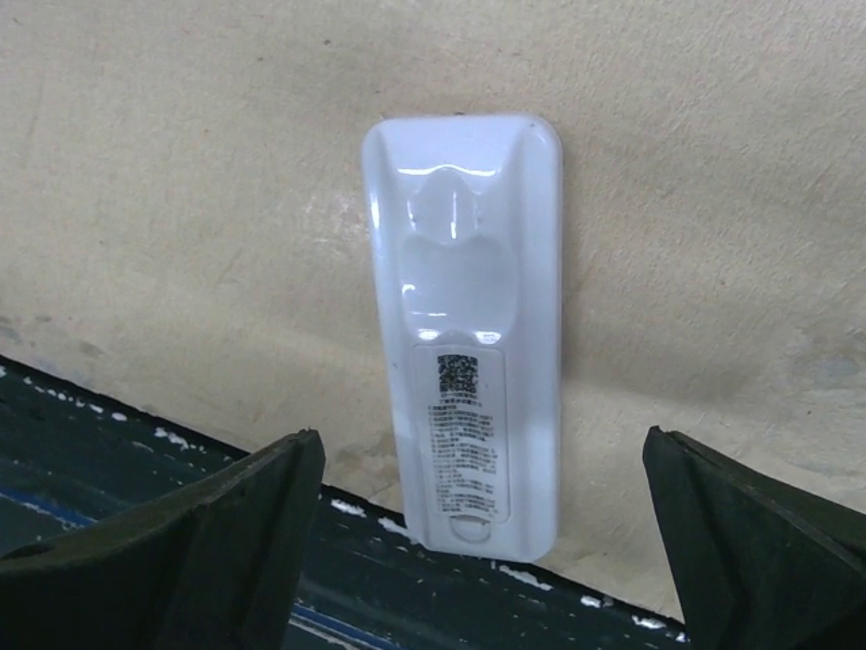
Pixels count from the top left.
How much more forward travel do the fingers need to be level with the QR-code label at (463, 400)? About 1.2cm
